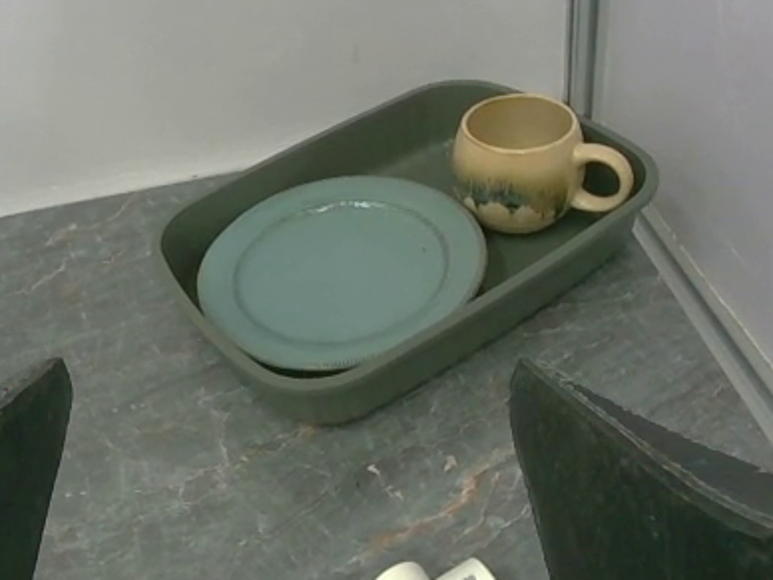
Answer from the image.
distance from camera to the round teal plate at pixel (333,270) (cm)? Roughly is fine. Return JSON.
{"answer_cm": 60}
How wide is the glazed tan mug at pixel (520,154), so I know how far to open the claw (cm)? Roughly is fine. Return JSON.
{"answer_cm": 10}
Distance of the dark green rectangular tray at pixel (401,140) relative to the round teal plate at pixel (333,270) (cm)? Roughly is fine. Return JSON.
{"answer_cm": 18}
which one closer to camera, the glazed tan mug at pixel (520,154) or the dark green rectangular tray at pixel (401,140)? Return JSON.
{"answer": "glazed tan mug"}
